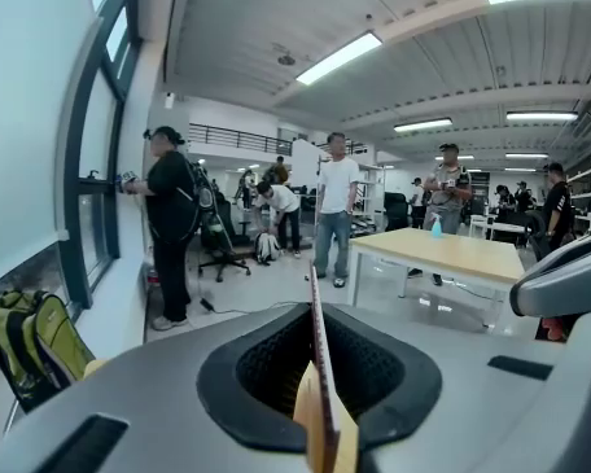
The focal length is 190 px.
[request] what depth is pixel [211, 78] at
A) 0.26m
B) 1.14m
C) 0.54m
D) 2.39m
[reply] D
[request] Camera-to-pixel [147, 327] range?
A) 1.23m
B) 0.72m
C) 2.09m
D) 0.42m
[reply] A
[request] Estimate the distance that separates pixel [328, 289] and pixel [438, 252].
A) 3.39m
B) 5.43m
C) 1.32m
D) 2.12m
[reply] C
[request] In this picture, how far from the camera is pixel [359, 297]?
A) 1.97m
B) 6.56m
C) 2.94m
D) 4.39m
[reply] A
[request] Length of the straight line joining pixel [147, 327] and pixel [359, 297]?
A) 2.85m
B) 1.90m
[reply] B
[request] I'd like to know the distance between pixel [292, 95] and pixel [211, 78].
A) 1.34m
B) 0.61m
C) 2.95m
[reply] A
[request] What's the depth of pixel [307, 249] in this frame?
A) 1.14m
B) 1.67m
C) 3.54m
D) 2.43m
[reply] C
